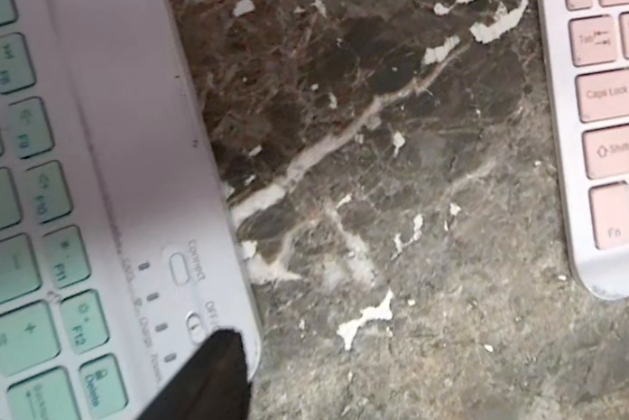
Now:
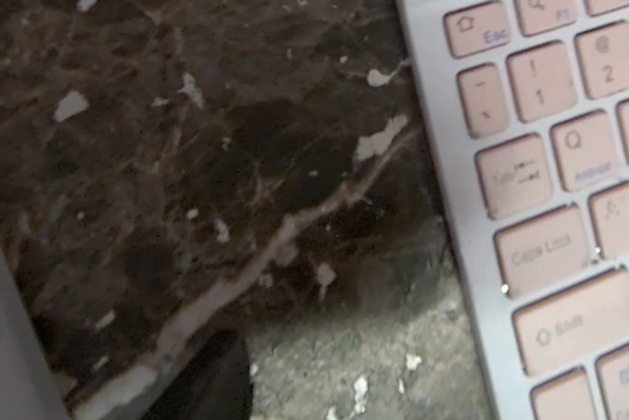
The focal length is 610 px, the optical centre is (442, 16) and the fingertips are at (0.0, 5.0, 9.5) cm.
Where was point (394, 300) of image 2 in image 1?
[444, 164]
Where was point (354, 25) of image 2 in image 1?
out of view
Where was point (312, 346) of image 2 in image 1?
[387, 189]
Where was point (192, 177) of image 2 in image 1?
[316, 62]
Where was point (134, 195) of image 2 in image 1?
[279, 70]
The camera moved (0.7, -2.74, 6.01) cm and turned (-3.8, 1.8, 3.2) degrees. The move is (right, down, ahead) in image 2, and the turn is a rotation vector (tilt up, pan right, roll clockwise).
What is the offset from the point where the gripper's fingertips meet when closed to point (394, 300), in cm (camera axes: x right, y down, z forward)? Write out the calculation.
Match in image 1: (444, 164)
Lens distortion: small
Without the rotation = (444, 164) rotated by (3.8, -1.8, -3.2) degrees = (432, 122)
Shift in y = 122 − 300 = -178 px
Pixels from centre = 122 − 16 = 106 px
Depth = (focal length × move down − pixels from centre × move ahead) / shift = (610 × (-2.74) − 106 × 6.01) / (-178) = (-1671.4 − 637.06) / (-178) = -2308.46 / (-178) = 13.0 cm
Right of the camera ≈ -1.0 cm
Down from the camera ≈ 5.7 cm
From the fingertips = (right, down, depth) − fingertips = (-1.0, 5.7, 13.0) − (0.0, 5.0, 9.5) = (-1.0, 0.7, 3.5) cm
Would the fingertips close on that exact spot? no
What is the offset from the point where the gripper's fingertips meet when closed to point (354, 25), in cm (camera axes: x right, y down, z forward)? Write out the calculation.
Match in image 1: out of view, so can't triangulate
Depth by eye ≈ 13.0 cm
Right of the camera = (x − centre x) × depth / focal length = (354 − 442) × 13.0 / 610 = -1.9 cm
Down from the camera = (y − centre y) × depth / focal length = (25 − 16) × 13.0 / 610 = 0.2 cm
From the fingertips = (right, down, depth) − fingertips = (-1.9, 0.2, 13.0) − (0.0, 5.0, 9.5) = (-1.9, -4.8, 3.5) cm
Would the fingertips close on that exact spot? no
